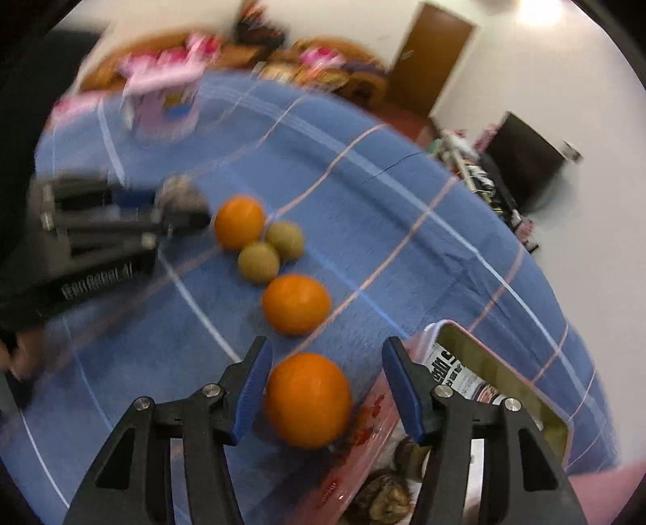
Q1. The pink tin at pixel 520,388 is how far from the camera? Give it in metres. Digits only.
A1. 0.129

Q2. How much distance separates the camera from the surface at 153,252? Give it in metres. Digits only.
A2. 0.084

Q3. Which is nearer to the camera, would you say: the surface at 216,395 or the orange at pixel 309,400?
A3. surface at 216,395

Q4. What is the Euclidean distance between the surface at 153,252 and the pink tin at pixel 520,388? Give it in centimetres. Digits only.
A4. 24.1

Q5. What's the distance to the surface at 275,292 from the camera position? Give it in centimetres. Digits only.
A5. 13.3

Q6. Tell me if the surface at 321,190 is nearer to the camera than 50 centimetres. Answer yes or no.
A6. Yes

